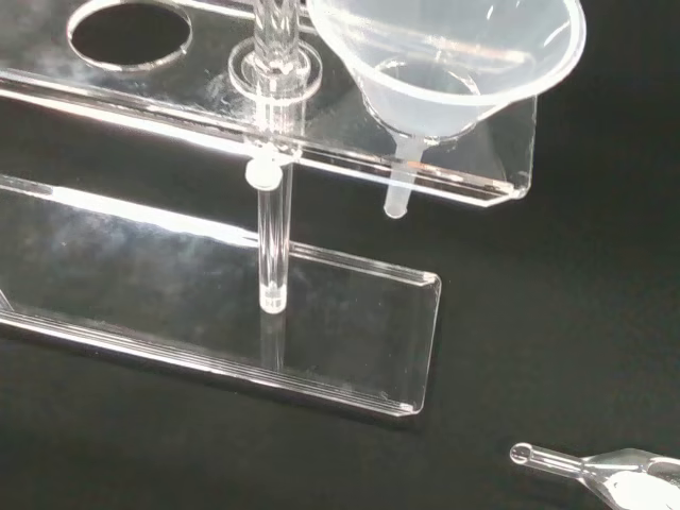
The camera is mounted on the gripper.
From the look of it, the spot at pixel (x=657, y=487) is 13.9 inches from the camera.
Of the spot at pixel (x=411, y=457) and the funnel located at (x=451, y=65), nearest the camera position is the funnel located at (x=451, y=65).
The funnel located at (x=451, y=65) and the spot at pixel (x=411, y=457) sit about 8.4 inches from each other.
Along the camera's viewing axis, the spot at pixel (x=461, y=477) is 13.8 inches out.
Comparing how far the spot at pixel (x=130, y=440) and the spot at pixel (x=96, y=272) are from the camera, the farther is the spot at pixel (x=96, y=272).
The stand located at (x=223, y=307) appears at a camera distance of 15.5 inches.
The spot at pixel (x=531, y=344) has a depth from the camera of 15.8 inches.
